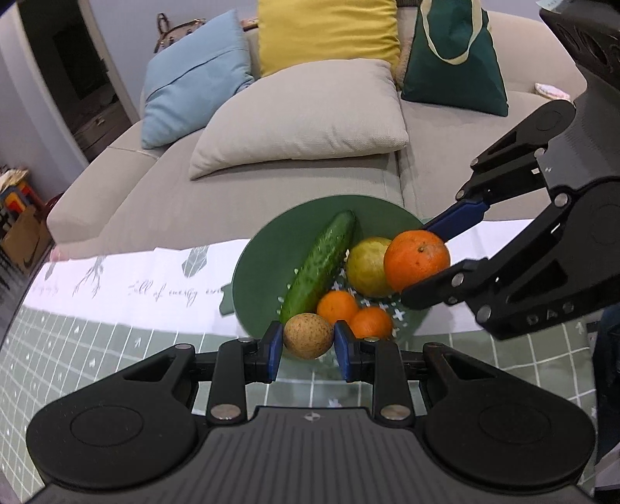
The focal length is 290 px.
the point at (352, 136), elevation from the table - 2.4 in
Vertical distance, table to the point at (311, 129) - 2.9 in
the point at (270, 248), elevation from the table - 2.4 in
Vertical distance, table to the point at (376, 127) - 2.7 in
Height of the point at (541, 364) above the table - 0.0 in
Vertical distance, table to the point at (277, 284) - 1.0 in
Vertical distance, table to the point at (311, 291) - 1.7 in
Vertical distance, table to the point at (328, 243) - 2.4 in
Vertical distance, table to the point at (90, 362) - 0.0 in
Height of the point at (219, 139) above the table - 3.0 in
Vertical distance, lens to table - 11.1 in
